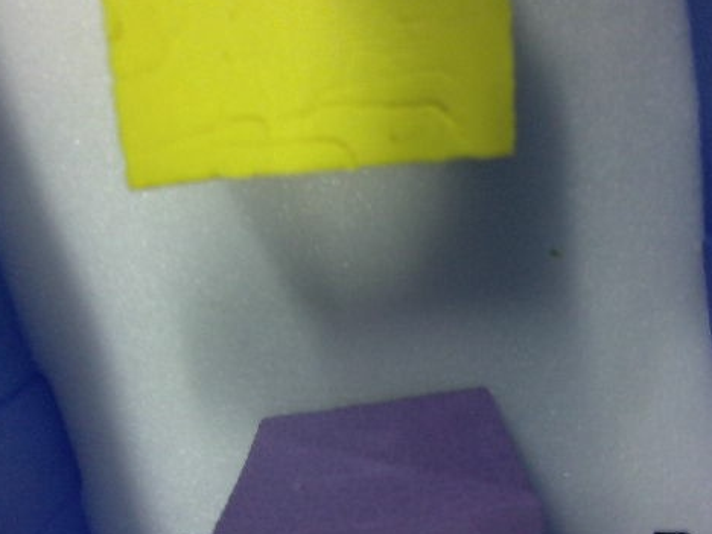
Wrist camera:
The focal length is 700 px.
- Seen from the camera, which is farther off, the spot at pixel (484,457) or the spot at pixel (522,510)? Answer in JSON.
- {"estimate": "spot at pixel (484,457)"}
- How much distance separates the camera from the spot at pixel (507,460)? Give it in metres. Answer in JSON.
- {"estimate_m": 0.139}
- Please give distance of the spot at pixel (522,510) from the spot at pixel (166,524). Give it in metres. Answer in JSON.
- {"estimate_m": 0.107}
- distance camera the spot at pixel (525,175)
Give it in metres. Answer in JSON.
- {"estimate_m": 0.168}
- What's the camera's distance to the spot at pixel (353,408)? Give it in metres. Answer in JSON.
- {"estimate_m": 0.177}
- Range to the spot at pixel (545,382)? Give it in metres. Answer in JSON.
- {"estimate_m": 0.177}
- what is distance of the spot at pixel (166,524) to the camera
Give it in metres. Answer in JSON.
- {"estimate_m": 0.186}
